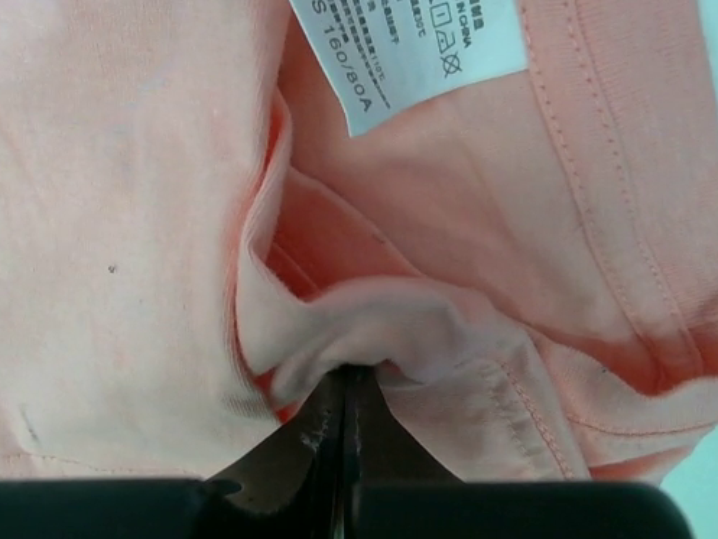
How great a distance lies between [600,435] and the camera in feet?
0.446

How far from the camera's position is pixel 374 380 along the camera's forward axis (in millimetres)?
129

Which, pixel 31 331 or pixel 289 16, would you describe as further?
pixel 31 331

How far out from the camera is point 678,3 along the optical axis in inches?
4.09

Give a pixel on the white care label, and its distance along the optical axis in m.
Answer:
(403, 32), 0.110 m

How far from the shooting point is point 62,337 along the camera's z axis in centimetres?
15.2

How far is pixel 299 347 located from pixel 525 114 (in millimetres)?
67

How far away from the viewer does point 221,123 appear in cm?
12.0

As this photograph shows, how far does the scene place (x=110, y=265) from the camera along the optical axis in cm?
14.0

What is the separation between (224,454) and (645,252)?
0.117m

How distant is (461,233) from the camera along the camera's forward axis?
5.01 inches

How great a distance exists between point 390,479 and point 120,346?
0.316 feet

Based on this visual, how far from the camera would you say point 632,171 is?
0.382 ft

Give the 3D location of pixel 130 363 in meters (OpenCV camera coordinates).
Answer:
(-0.059, 0.024, 0.147)

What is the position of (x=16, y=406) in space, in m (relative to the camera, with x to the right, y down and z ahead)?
(-0.099, 0.040, 0.164)

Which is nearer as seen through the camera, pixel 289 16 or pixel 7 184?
pixel 289 16

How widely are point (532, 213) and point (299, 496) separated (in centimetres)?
8.1
